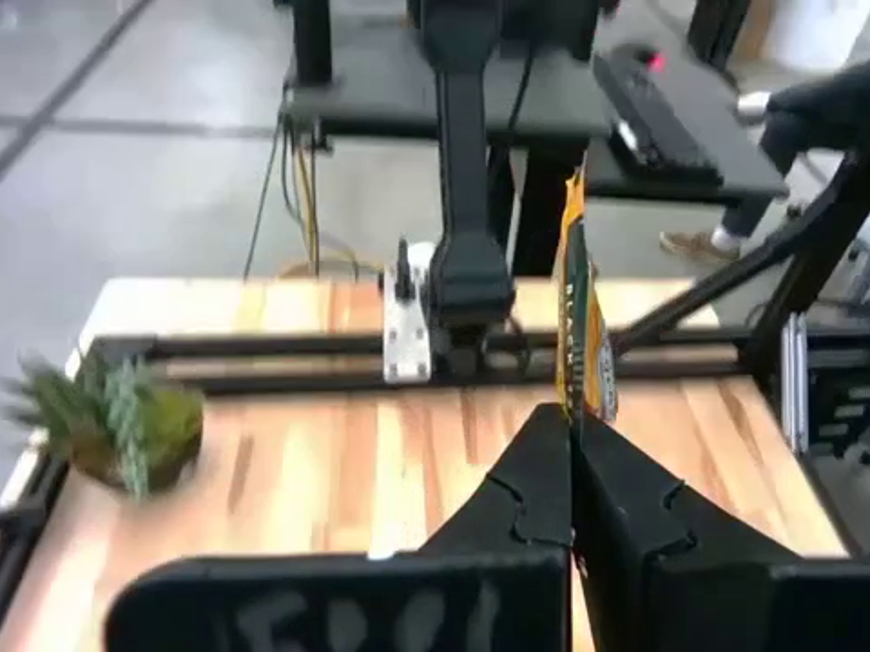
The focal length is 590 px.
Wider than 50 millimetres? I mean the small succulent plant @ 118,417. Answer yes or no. yes
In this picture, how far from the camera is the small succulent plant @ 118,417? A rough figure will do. ~46 centimetres
